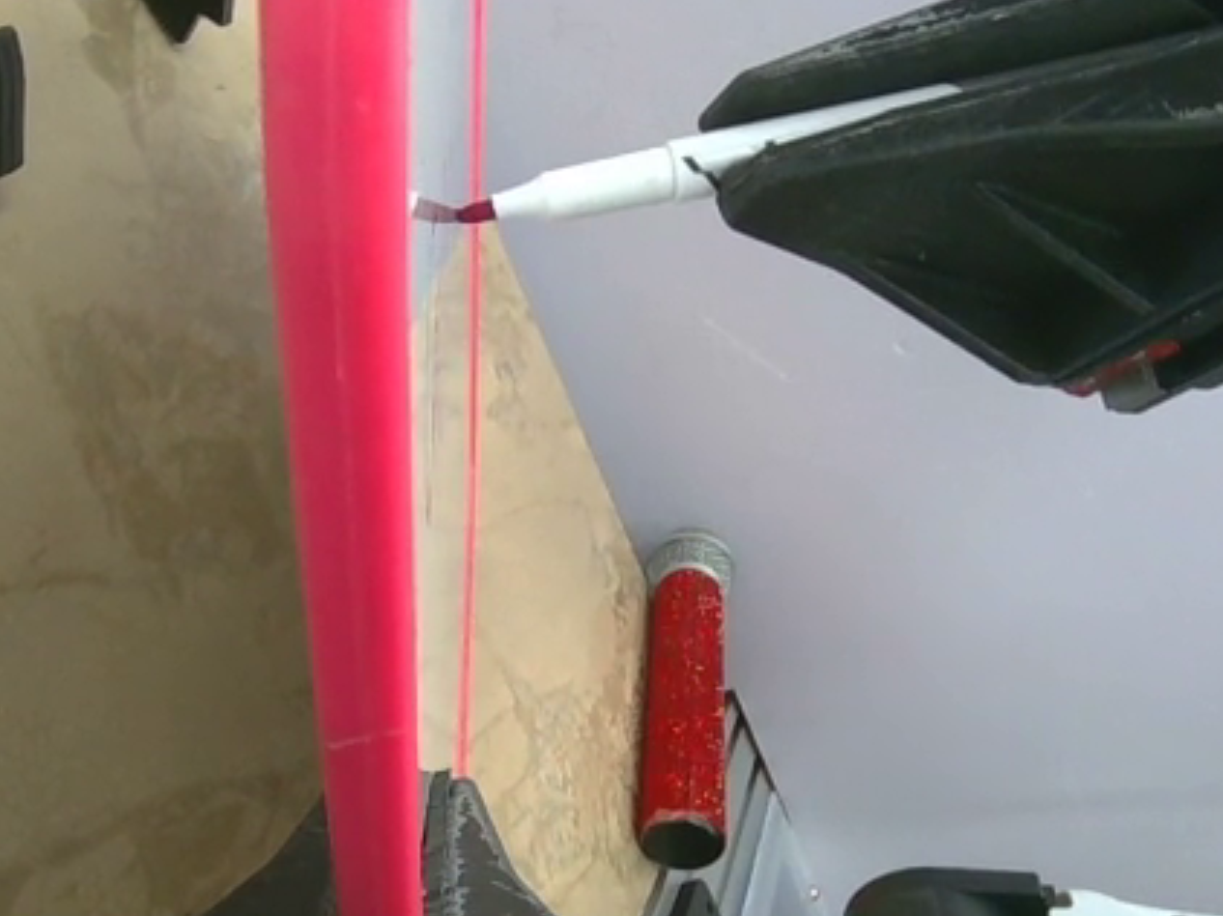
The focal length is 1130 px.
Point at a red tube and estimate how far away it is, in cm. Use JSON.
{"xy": [685, 714], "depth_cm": 56.0}
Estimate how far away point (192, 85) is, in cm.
38.5
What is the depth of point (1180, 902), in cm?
67.6
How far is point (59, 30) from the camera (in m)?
0.33
